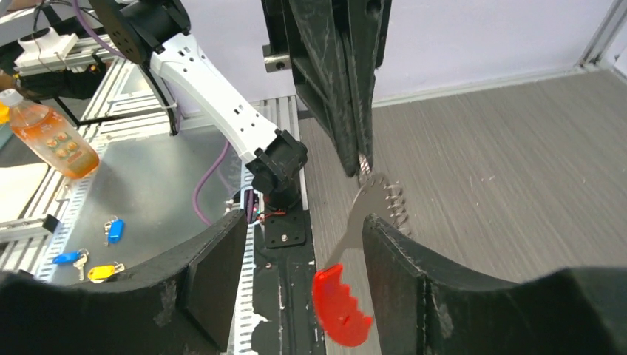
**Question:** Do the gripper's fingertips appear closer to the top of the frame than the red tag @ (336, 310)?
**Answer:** Yes.

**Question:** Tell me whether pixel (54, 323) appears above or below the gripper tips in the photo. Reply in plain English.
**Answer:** Pixel (54, 323) appears below the gripper tips in the photo.

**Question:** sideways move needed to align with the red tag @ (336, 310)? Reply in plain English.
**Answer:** The lateral move that lines the hand up with the red tag @ (336, 310) is 19 millimeters right.

